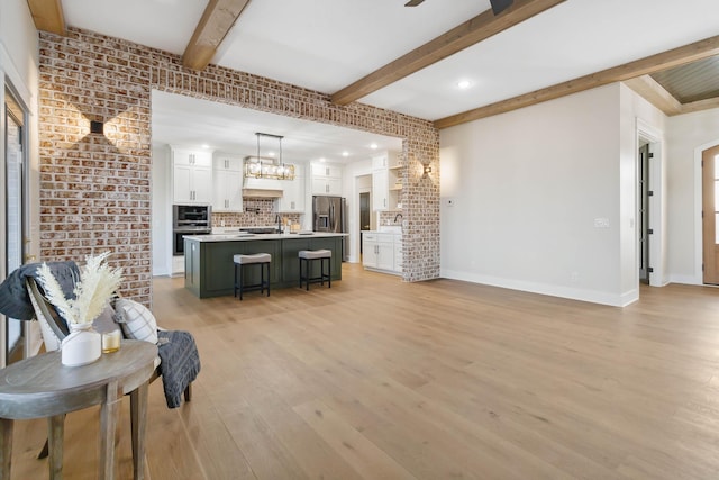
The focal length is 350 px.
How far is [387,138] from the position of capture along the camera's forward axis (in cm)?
704

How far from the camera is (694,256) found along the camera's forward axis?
244 inches

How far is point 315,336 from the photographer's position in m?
3.59

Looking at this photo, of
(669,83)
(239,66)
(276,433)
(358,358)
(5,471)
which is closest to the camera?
(5,471)

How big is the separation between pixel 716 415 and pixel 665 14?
3448mm

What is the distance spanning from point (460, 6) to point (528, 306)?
3.67 m

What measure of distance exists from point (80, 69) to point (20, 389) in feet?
11.9

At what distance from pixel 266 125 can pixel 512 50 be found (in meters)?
3.98

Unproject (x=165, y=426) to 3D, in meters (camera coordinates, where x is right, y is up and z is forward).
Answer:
(-1.11, -1.07, 2.02)

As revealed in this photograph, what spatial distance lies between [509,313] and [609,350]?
1322 mm

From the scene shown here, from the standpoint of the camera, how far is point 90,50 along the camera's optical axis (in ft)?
11.7

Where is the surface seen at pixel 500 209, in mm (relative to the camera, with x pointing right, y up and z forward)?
(2439, 525, 6102)

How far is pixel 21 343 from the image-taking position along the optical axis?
2.73 meters

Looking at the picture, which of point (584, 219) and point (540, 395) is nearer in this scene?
point (540, 395)

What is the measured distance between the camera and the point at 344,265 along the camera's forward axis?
9.29 m

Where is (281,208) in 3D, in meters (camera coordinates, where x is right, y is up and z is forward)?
(-2.03, 0.82, 9.18)

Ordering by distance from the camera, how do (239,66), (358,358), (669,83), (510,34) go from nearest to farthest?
(358,358), (510,34), (239,66), (669,83)

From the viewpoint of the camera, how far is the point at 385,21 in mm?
3414

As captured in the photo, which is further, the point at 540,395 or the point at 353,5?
the point at 353,5

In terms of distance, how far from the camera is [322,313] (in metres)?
4.48

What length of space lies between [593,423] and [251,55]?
15.2ft

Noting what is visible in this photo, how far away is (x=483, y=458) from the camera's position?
1744 mm

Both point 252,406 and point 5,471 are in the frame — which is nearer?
point 5,471
